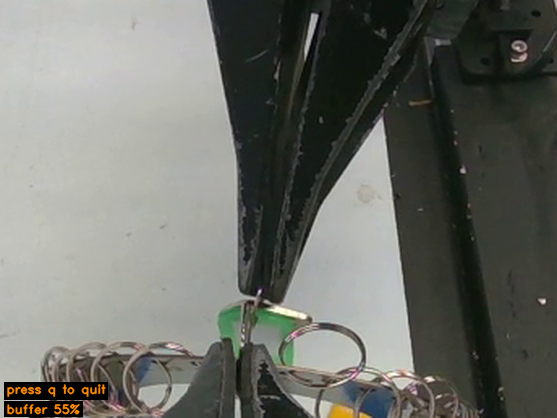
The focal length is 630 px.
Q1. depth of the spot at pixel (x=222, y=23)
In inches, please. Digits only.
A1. 5.0

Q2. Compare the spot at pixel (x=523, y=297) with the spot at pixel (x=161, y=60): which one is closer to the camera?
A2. spot at pixel (x=523, y=297)

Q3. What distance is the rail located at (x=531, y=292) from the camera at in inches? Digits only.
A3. 13.8

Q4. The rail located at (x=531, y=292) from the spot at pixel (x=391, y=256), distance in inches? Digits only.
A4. 3.1

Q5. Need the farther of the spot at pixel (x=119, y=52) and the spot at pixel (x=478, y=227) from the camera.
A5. spot at pixel (x=119, y=52)

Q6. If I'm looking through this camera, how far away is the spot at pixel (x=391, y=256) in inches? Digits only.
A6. 14.5

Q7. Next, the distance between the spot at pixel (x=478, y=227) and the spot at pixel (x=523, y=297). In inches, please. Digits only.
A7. 1.9

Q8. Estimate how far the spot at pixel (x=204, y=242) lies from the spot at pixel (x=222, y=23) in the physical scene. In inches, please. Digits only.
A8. 9.7

